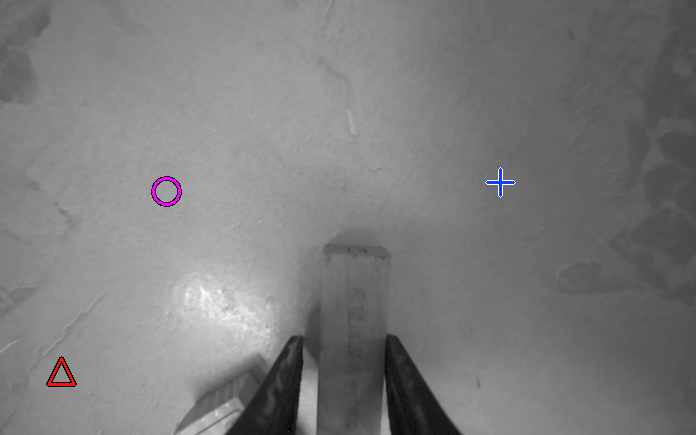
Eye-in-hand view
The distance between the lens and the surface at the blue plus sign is 101 mm.
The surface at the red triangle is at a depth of 102 mm.
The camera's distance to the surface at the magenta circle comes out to 97 mm.
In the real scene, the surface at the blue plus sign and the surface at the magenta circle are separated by 135 mm, point to point.
